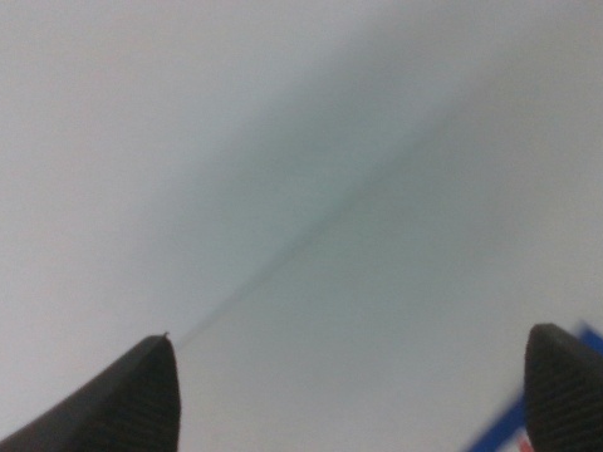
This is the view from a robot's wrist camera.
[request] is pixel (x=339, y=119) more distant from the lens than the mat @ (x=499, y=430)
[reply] yes
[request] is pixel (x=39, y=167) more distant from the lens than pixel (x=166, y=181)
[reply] no
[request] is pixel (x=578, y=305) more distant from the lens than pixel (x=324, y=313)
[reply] no
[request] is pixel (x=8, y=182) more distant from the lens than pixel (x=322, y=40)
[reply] no
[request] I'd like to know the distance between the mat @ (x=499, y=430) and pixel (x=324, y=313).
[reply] Best guess: 8.4 inches.
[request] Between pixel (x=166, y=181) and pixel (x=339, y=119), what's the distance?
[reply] Roughly 7.6 inches in a straight line.
